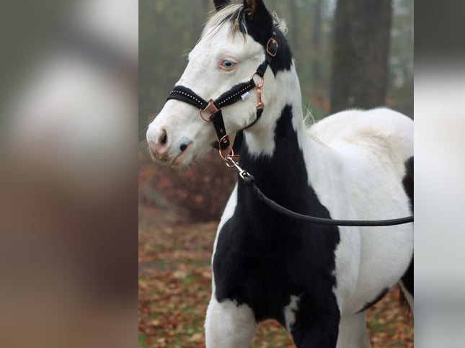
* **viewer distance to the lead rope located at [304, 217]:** 245 centimeters
